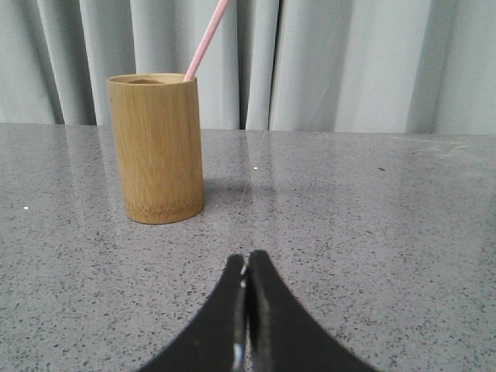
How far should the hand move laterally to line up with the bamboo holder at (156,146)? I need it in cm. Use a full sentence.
Measured sideways from the fingers, the position of the bamboo holder at (156,146) is 8.0 cm left.

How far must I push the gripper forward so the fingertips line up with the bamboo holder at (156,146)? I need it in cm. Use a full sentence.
The forward offset of the bamboo holder at (156,146) from the gripper's fingertips along the gripper's axis is 21.4 cm.

